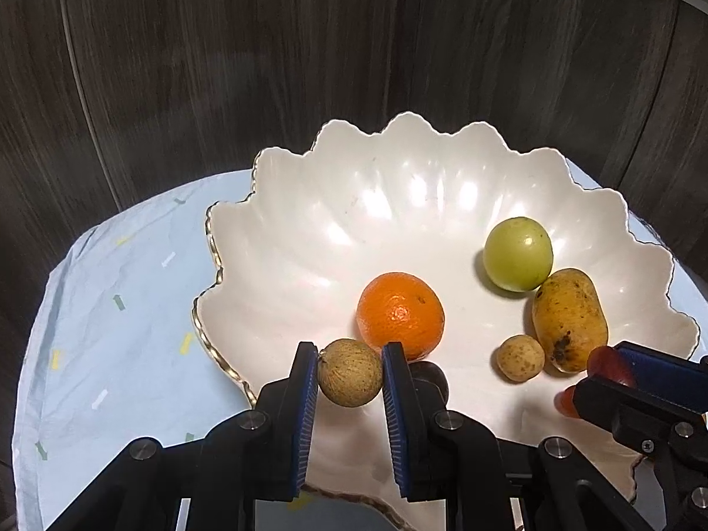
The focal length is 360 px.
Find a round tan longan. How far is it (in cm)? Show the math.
Position in the image: (349, 373)
Edge pixels: (350, 338), (350, 408)
Size in pixels = 408 - 338 = 70 px
Actual size: about 2.2 cm
Distance from the camera = focal length * actual size / size in pixels = 360 * 2.2 / 70 = 11.3 cm
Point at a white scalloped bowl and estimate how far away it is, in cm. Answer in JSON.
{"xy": [413, 191], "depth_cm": 26.8}
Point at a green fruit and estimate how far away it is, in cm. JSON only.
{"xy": [518, 254], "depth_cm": 20.1}
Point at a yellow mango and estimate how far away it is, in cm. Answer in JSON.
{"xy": [569, 320], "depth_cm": 17.0}
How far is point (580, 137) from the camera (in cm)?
36.8
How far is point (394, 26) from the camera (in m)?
0.47
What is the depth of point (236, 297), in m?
0.16
